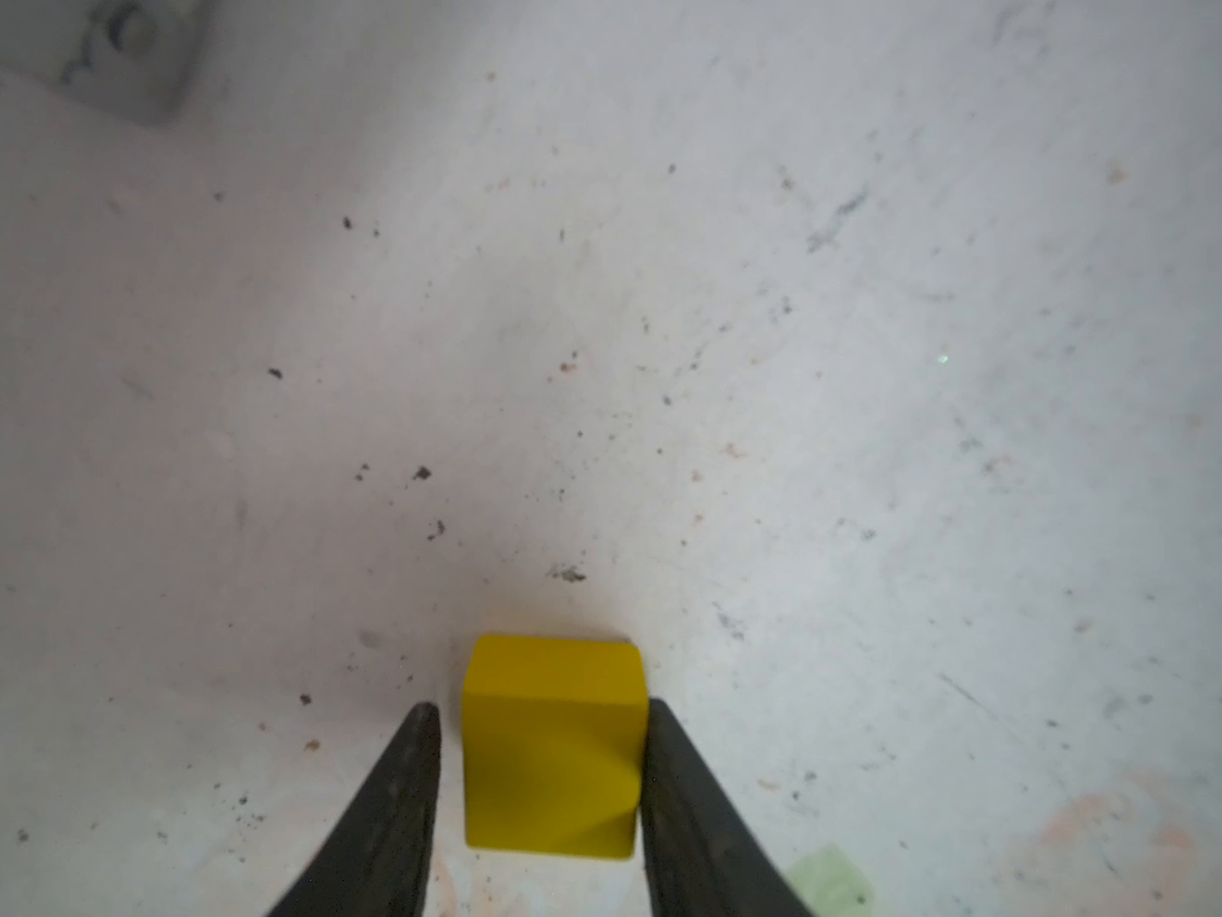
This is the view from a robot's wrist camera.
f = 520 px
The physical width of the yellow cube at (x=556, y=704) comes out to 29 mm.
The yellow cube at (x=556, y=704) is at a depth of 81 mm.
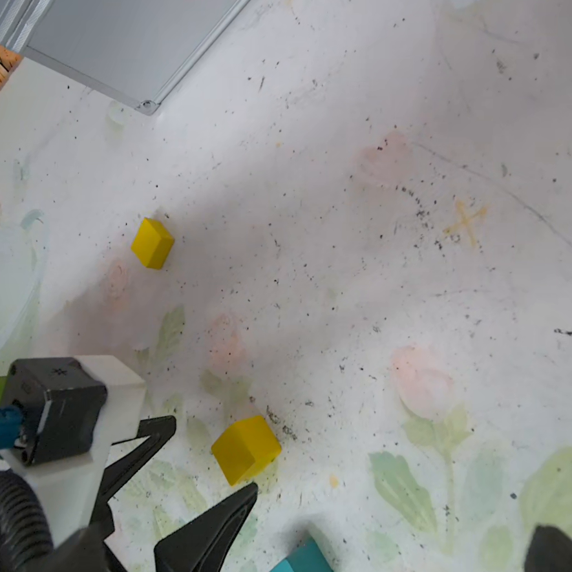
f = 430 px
The yellow cube at (x=247, y=446) is at a depth of 288 mm.
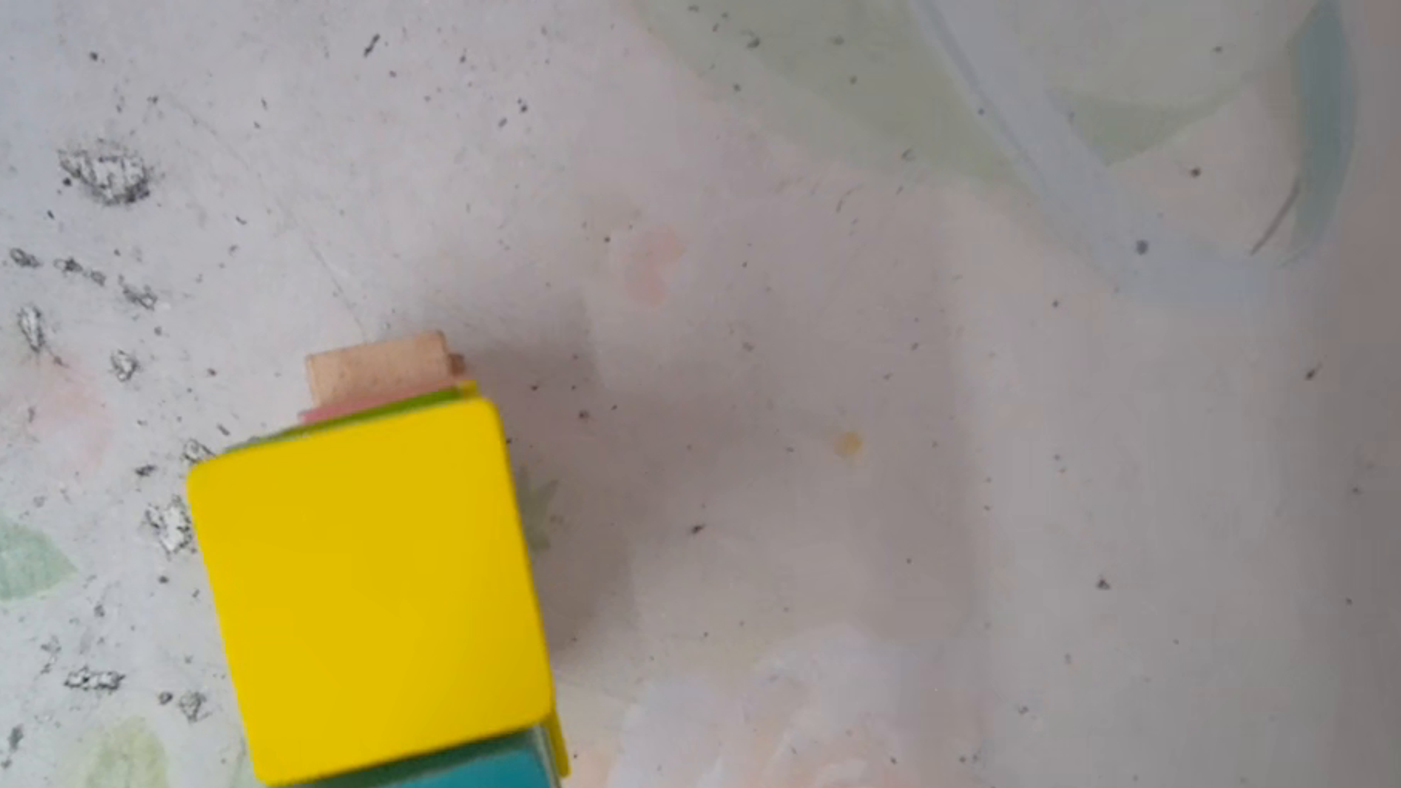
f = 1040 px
The yellow slab at (x=357, y=526) is at a depth of 97 mm.
